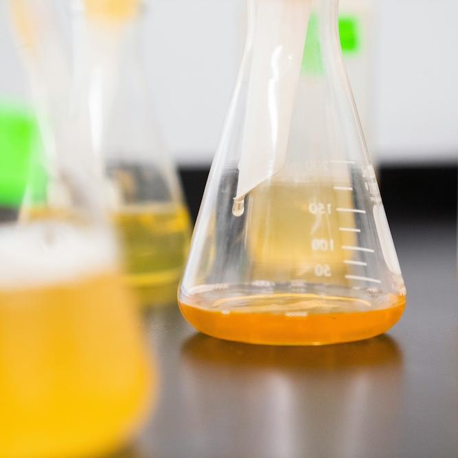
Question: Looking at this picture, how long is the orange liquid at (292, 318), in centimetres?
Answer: 7.6 centimeters

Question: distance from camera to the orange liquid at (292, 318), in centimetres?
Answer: 38.2 centimeters

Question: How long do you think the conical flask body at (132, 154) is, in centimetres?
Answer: 14.1 centimeters

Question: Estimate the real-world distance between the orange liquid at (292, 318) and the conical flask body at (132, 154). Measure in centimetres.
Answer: 16.2 centimeters

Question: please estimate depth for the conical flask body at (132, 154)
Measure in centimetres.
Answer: 51.4 centimeters

